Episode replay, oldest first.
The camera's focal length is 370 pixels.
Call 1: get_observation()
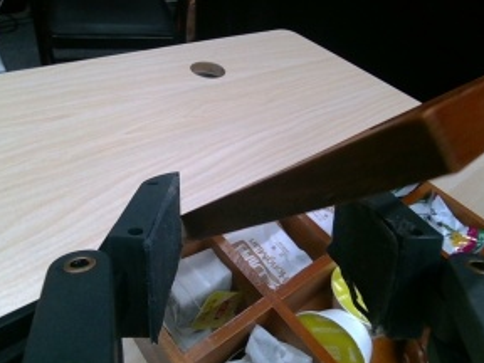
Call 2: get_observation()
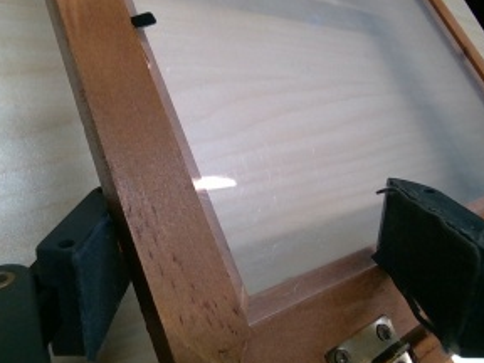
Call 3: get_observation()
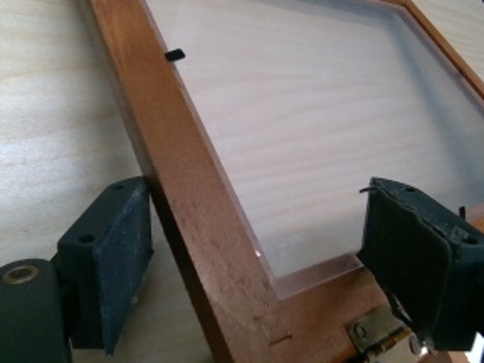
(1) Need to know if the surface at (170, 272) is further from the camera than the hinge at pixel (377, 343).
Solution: yes
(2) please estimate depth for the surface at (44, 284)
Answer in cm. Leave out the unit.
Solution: 6.0
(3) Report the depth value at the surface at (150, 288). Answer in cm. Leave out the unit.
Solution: 11.4
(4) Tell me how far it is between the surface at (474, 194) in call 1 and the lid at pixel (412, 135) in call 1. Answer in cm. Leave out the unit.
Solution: 43.2
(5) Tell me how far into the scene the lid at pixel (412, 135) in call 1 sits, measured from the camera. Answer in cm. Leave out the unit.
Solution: 4.6
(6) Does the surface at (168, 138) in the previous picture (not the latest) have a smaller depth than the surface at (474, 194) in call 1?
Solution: yes
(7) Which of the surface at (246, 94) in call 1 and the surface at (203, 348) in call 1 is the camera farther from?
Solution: surface at (246, 94) in call 1
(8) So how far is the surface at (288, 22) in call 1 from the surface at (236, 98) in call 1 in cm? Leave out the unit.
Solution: 100.4
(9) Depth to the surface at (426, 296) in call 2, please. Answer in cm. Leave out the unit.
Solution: 8.0
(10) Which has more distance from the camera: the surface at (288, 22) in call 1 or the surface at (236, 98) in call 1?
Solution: surface at (288, 22) in call 1
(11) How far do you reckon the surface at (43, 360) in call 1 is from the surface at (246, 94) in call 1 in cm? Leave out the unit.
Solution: 45.7
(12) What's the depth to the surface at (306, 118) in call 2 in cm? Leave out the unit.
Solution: 19.1
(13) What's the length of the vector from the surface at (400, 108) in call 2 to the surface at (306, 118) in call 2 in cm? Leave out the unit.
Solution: 10.0
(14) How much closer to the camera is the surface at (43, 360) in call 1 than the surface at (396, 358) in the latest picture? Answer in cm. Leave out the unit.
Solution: 4.7
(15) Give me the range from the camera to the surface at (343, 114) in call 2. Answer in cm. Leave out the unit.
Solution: 21.2
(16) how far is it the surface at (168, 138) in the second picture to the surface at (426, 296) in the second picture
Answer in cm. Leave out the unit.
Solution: 6.5
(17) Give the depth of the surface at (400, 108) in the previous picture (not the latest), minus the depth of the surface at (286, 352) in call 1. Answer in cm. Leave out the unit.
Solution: 6.1
